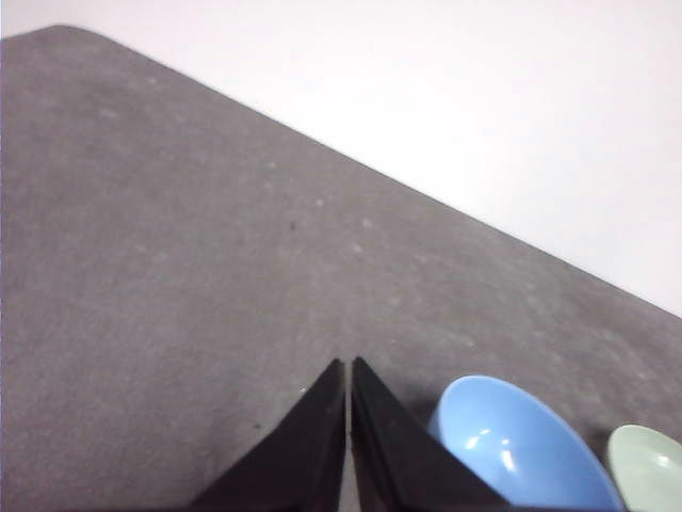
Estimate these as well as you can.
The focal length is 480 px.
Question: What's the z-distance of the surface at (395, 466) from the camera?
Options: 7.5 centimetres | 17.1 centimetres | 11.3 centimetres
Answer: 7.5 centimetres

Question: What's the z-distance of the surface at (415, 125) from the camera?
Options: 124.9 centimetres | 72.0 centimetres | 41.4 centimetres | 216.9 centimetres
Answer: 72.0 centimetres

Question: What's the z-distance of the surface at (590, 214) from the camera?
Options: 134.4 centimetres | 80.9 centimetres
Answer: 80.9 centimetres

